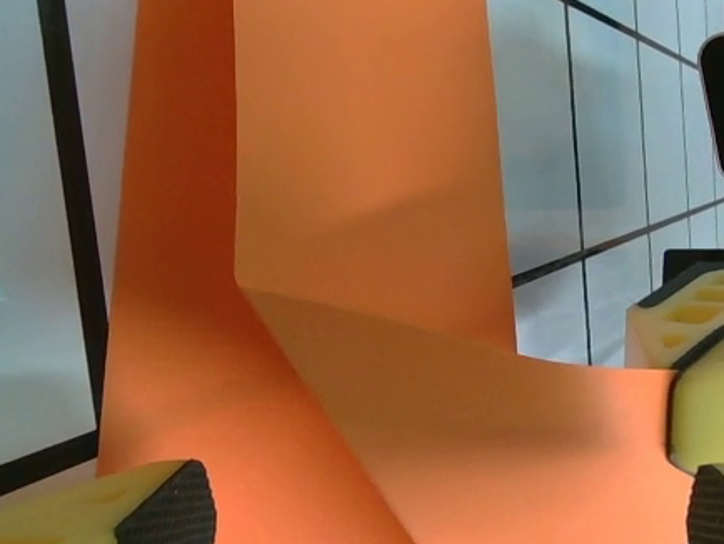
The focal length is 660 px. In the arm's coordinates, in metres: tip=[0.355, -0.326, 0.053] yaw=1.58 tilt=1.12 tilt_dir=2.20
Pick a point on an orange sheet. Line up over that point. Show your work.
Orange sheet: at (474, 494)
Where the gripper would land: (450, 493)
Error right in the picture: about 0.003 m
Error up in the picture: about -0.001 m
Picture right, in the arm's axes = (cos(yaw), sin(yaw)) = (cos(1.58), sin(1.58)) = (-0.009, 1.000)
Picture up, in the arm's axes = (-sin(yaw), cos(yaw)) = (-1.000, -0.009)
Move = error right * picture right + error up * picture up = 0.003 * (-0.009, 1.000) + (-0.001) * (-1.000, -0.009) = (0.001, 0.003) m
Goal = tip + move = (0.355, -0.326) + (0.001, 0.003) = (0.356, -0.323) m
Length of the move = sqrt(0.001^2 + 0.003^2) = 0.003 m
Lined up already (within 0.02 m)? 0.003 < 0.02, so yes
